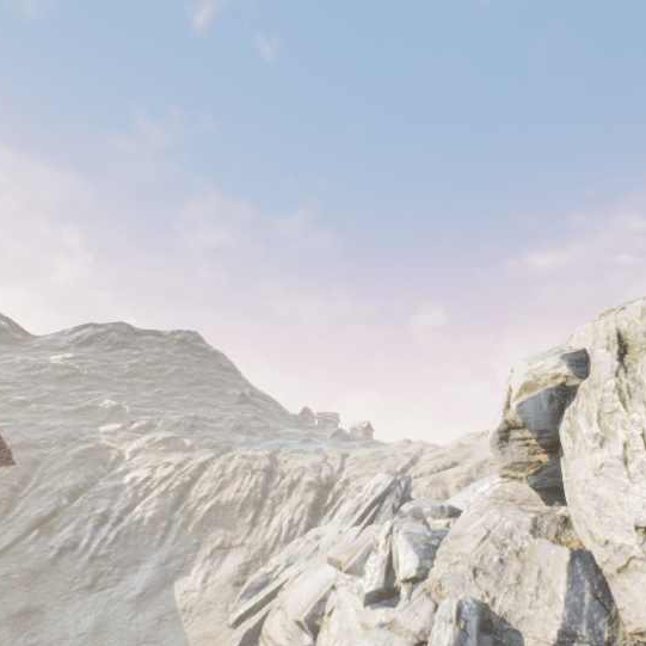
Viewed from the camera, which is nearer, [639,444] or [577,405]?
[639,444]

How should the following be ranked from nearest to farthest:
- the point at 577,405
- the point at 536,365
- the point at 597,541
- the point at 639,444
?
the point at 639,444
the point at 597,541
the point at 577,405
the point at 536,365

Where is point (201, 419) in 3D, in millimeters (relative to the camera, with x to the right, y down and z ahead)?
(-23385, 18679, 72649)

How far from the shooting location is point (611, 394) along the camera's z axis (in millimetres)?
17916

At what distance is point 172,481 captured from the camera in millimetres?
46153

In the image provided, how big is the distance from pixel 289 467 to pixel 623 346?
42.7 meters

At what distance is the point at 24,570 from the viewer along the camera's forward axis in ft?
99.4

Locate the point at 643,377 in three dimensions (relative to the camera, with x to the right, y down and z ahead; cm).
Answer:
(1388, 242, 1679)

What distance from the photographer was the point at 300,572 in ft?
100

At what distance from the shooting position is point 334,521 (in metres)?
34.8

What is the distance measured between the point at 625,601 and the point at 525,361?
13.8 meters

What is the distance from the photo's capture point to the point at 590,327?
888 inches

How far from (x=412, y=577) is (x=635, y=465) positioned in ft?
43.9

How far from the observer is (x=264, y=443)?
68.2 m

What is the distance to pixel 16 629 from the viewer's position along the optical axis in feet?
83.3

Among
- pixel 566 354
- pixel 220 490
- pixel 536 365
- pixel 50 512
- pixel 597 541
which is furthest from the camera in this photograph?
pixel 220 490

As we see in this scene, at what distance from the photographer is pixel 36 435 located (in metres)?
52.1

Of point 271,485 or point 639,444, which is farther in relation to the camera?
point 271,485

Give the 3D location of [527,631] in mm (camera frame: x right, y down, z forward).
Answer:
(8765, 13291, 16479)

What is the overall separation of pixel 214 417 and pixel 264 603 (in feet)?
177

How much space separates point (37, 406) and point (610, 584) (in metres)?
76.2

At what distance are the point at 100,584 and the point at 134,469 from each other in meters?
19.0

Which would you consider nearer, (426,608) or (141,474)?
(426,608)
